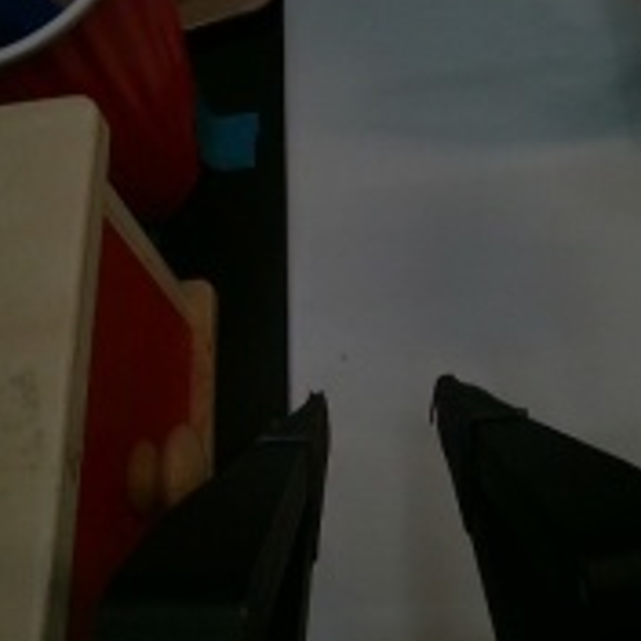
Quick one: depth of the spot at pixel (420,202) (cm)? I'd say 21.5cm.
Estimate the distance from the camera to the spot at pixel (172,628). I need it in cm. About 7.1cm from the camera.
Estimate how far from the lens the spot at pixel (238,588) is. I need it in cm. Roughly 7.3cm from the viewpoint.
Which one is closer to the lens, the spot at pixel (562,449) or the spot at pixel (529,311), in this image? Pretty sure it's the spot at pixel (562,449).
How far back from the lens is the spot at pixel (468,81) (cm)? About 22.6cm from the camera.
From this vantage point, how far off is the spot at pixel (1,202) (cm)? Its depth is about 13.5cm.
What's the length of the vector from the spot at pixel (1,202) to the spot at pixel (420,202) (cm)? Close to 13.8cm.
